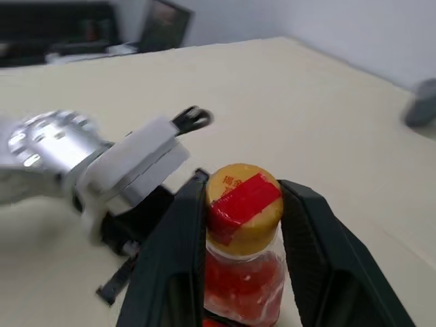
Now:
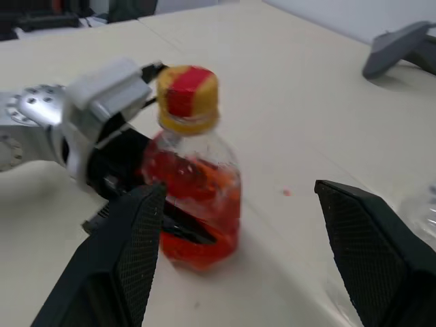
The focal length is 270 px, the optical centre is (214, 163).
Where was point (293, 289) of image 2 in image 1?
out of view
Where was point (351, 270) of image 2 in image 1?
on the gripper
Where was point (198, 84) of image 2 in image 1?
moved
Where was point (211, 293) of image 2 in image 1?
out of view
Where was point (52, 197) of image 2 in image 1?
[53, 239]
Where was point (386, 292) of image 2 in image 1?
on the gripper
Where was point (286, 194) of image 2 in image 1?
hidden
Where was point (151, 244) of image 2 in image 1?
on the gripper
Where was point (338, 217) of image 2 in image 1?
on the gripper
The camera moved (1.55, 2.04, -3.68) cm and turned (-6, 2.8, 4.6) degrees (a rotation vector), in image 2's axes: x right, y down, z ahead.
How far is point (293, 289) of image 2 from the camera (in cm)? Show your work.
Same point in image 1: out of view, so can't triangulate
Depth ≈ 23.7 cm
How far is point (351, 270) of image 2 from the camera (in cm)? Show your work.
Same point in image 1: it moves with the camera, so can't triangulate
Depth ≈ 7.8 cm
